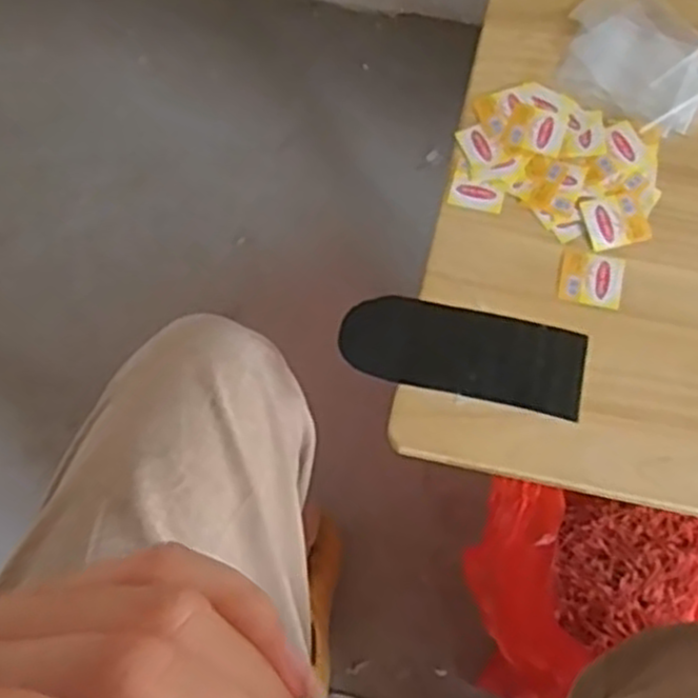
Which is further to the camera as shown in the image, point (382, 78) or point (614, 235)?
point (382, 78)

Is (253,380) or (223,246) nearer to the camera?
(253,380)

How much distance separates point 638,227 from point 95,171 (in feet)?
2.85

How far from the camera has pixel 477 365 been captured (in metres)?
0.56

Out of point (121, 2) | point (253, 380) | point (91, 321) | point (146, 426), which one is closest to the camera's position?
point (146, 426)

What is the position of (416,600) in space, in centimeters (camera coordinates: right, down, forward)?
(7.7, 28.7, 92.1)

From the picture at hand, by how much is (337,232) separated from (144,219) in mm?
281

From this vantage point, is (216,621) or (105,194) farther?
(105,194)

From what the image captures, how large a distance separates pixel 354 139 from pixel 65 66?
0.46 meters

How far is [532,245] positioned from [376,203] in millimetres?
546

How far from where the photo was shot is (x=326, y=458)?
1064mm

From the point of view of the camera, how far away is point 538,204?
1.943ft

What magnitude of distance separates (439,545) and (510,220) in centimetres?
55.5

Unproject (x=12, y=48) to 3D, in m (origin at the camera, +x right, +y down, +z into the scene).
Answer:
(-0.502, -0.448, 1.279)

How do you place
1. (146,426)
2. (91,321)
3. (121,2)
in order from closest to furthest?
1. (146,426)
2. (91,321)
3. (121,2)

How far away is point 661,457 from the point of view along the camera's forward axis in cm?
52.5

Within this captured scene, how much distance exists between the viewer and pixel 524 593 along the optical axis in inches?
28.58

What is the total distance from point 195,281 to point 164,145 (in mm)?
225

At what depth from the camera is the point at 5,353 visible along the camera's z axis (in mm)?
1150

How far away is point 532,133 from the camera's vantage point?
24.00 inches

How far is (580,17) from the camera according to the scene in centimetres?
64.2

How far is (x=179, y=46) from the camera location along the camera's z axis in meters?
1.26

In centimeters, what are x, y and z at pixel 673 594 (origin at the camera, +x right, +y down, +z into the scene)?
(35.0, 26.5, 85.4)
